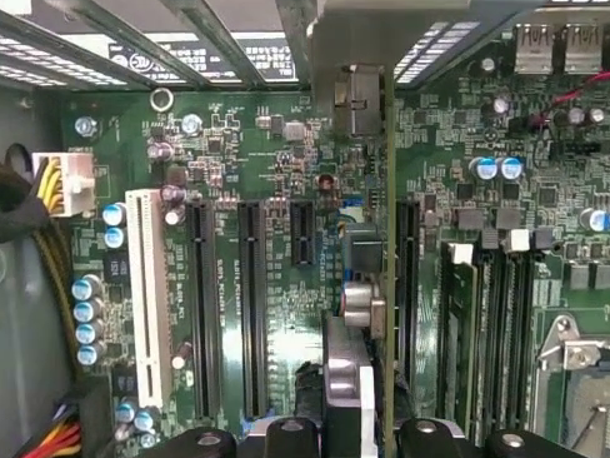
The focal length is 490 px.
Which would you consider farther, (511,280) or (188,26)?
(511,280)

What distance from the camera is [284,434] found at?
0.102 metres

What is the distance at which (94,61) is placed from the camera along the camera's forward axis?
0.143 m

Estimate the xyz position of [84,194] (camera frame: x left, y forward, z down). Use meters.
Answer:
(0.083, 0.189, -0.013)

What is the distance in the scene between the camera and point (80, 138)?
19.7cm

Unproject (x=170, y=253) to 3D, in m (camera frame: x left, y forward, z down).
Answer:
(0.054, 0.200, 0.010)

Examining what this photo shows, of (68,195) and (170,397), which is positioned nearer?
(68,195)

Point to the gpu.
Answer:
(384, 305)

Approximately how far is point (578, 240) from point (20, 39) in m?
0.200

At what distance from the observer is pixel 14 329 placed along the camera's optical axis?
0.178 metres

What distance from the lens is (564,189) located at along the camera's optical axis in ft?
0.632

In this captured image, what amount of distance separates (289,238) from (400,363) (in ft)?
0.226

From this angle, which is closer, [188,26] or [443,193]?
[188,26]

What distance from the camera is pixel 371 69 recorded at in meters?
0.120

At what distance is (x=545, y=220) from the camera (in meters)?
0.195

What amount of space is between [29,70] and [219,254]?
91 millimetres

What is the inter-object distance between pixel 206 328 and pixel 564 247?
0.492ft

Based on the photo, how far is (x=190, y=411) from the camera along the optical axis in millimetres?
210
